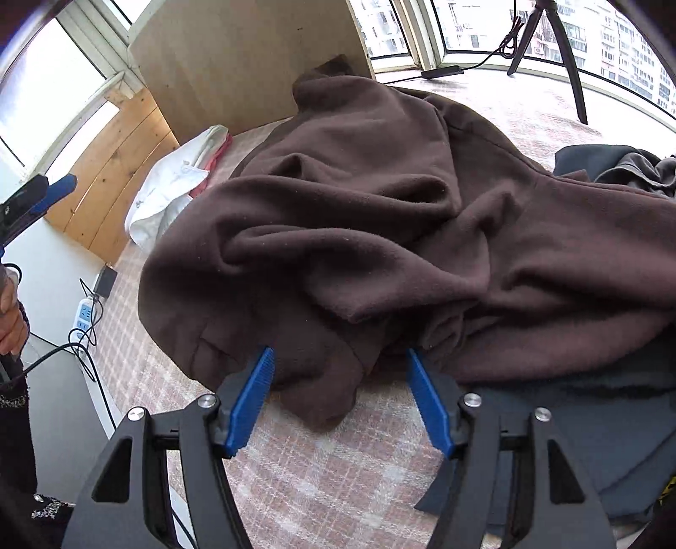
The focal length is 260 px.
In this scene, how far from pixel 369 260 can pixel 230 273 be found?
59 mm

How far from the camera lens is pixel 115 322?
0.971 ft

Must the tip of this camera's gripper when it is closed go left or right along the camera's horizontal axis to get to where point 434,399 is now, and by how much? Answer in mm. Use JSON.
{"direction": "right", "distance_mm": 30}

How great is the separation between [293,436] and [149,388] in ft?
0.586

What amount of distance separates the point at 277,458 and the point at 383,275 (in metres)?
0.122

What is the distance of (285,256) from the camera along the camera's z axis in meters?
0.103

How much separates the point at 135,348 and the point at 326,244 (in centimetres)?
29.4

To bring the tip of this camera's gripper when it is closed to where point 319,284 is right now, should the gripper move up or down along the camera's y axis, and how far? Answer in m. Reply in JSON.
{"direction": "up", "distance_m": 0.036}

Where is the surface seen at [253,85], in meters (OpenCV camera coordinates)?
(-0.151, -0.351, 0.348)

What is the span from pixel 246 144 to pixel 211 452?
1.407 feet

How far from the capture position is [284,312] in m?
0.118

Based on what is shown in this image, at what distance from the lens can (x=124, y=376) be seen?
0.227 m

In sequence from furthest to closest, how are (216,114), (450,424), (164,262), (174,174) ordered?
1. (216,114)
2. (174,174)
3. (164,262)
4. (450,424)

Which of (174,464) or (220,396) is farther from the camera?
(174,464)

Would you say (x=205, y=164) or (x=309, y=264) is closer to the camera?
(x=309, y=264)

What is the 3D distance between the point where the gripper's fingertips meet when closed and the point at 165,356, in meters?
0.189

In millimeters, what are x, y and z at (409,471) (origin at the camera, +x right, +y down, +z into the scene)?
(35, 93, 100)

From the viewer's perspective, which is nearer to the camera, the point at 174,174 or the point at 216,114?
the point at 174,174

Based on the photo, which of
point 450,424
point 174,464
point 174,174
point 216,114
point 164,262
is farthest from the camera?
point 216,114

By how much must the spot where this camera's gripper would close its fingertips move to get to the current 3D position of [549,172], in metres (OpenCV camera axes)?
(0.157, -0.119, 0.004)

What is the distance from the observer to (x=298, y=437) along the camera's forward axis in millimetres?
129

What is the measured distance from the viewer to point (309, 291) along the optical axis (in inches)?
4.42

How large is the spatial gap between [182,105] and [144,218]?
335 millimetres

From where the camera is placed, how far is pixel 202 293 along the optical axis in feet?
0.358

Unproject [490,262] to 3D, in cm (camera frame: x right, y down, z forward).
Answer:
(8.4, -1.1, 12.7)

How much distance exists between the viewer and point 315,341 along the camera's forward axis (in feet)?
0.391

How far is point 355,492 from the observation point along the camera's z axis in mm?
103
